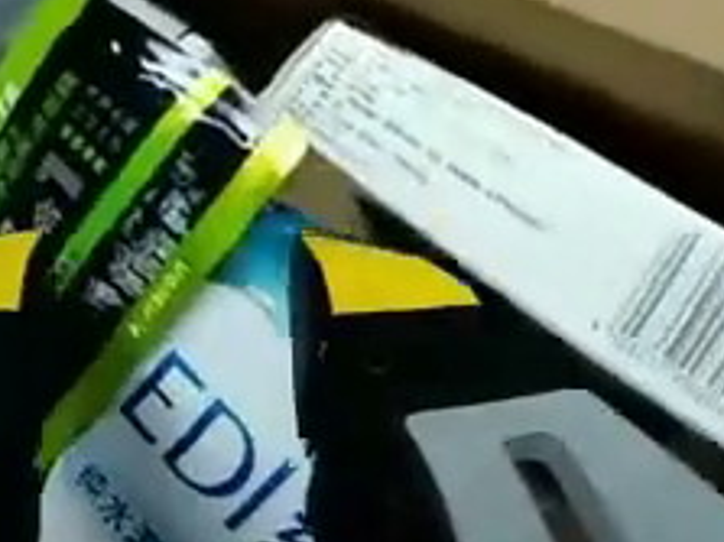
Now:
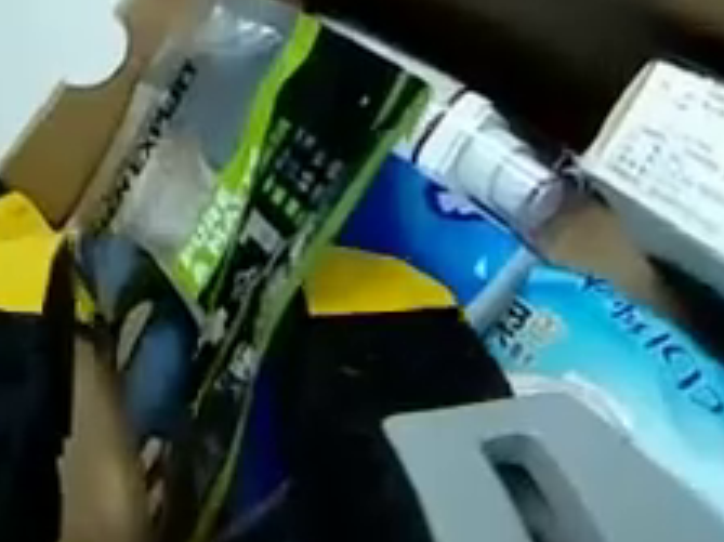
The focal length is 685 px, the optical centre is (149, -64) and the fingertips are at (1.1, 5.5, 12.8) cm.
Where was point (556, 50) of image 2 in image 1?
[265, 4]
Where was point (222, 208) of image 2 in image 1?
out of view
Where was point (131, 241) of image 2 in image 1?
out of view
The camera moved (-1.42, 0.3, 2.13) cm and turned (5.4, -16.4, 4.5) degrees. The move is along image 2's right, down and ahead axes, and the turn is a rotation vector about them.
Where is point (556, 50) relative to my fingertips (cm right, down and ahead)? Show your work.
In image 1: (265, 4)
Lens distortion: too large to triangulate
Depth by eye ~ 13.8 cm
Right of the camera ~ 9.5 cm
Down from the camera ~ 2.7 cm
Offset = (right, down, depth) - fingertips = (9.5, 2.7, 13.8) - (1.1, 5.5, 12.8) = (8.4, -2.8, 1.0) cm
Between the fingers? no
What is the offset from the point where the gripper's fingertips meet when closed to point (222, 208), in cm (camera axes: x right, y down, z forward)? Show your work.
In image 1: out of view, so can't triangulate
Depth by eye ~ 14.1 cm
Right of the camera ~ 1.6 cm
Down from the camera ~ 6.0 cm
Offset = (right, down, depth) - fingertips = (1.6, 6.0, 14.1) - (1.1, 5.5, 12.8) = (0.5, 0.5, 1.3) cm
Between the fingers? maybe
